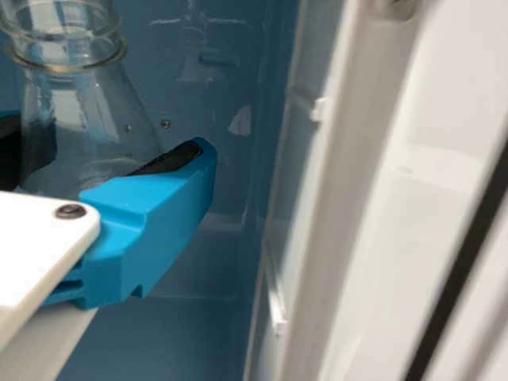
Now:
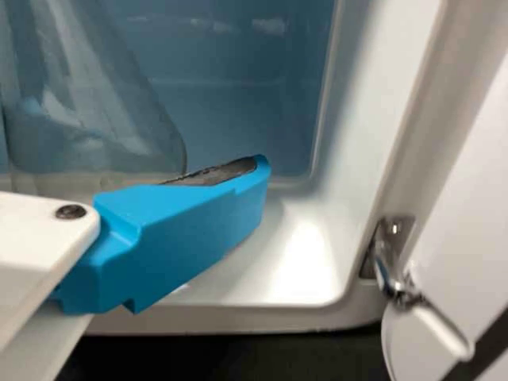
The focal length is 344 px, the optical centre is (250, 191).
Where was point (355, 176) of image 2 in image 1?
out of view
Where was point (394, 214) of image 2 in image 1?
out of view
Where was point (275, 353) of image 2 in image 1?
out of view
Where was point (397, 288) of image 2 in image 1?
out of view
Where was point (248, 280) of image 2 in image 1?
out of view
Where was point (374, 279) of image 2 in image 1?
out of view
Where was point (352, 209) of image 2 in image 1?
out of view
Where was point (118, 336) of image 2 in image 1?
out of view
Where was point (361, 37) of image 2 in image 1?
[258, 369]
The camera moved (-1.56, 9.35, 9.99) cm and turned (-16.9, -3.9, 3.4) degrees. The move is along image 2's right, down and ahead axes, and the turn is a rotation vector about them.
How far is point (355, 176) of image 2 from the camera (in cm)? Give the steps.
In image 1: out of view, so can't triangulate
Estimated depth: about 12.8 cm
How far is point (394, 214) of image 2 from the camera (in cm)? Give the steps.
In image 1: out of view, so can't triangulate
Estimated depth: about 11.2 cm
